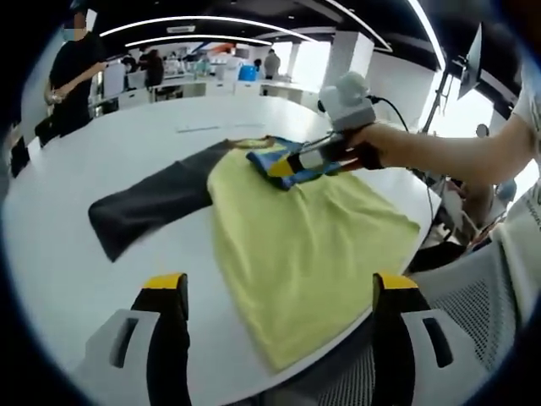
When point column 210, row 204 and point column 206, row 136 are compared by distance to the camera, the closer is point column 210, row 204.
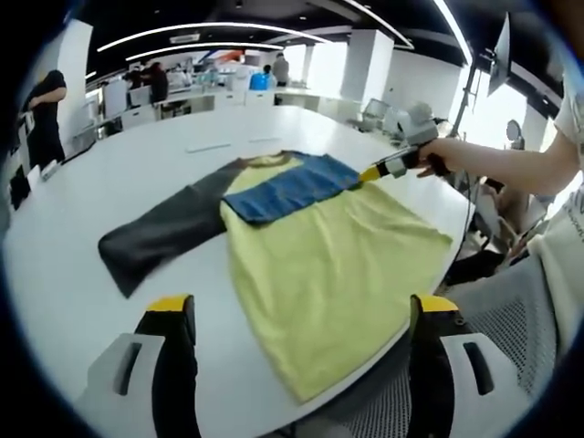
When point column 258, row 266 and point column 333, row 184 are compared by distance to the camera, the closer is point column 258, row 266.
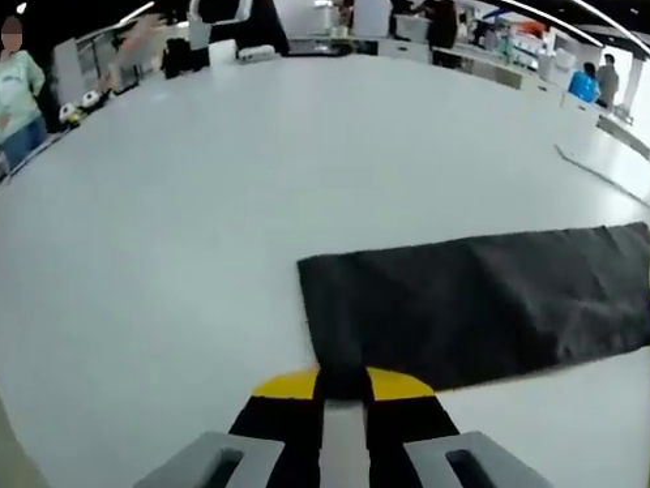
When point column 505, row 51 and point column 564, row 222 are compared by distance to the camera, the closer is point column 564, row 222.
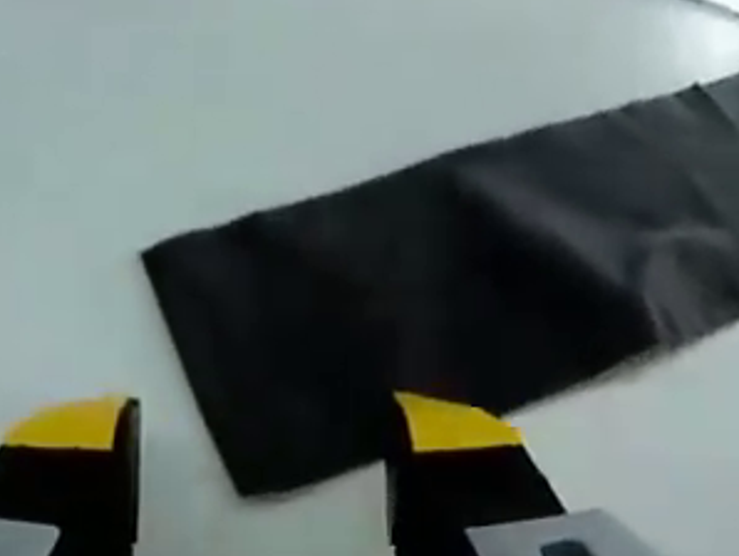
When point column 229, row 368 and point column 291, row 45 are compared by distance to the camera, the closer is point column 229, row 368.
